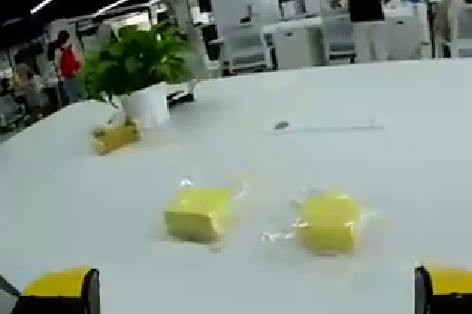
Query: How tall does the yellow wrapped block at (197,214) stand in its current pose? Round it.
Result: roughly 4 cm
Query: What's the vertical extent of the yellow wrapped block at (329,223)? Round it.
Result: roughly 4 cm
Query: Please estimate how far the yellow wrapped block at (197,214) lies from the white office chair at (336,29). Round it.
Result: roughly 322 cm
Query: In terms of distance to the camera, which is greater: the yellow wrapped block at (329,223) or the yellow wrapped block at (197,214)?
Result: the yellow wrapped block at (197,214)
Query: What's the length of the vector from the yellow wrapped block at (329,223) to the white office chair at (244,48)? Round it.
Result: roughly 358 cm
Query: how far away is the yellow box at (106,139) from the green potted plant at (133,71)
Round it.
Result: roughly 21 cm
